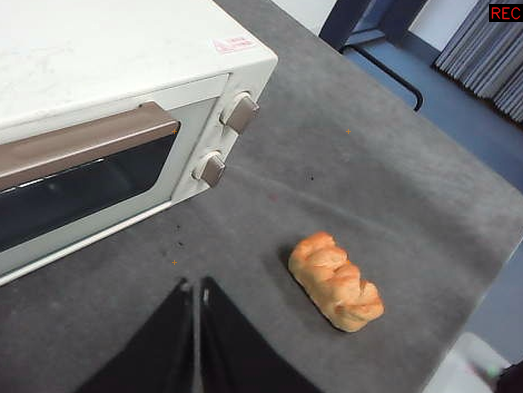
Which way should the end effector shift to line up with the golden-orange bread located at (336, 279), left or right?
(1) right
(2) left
1
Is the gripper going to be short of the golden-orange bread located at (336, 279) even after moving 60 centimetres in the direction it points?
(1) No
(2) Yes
1
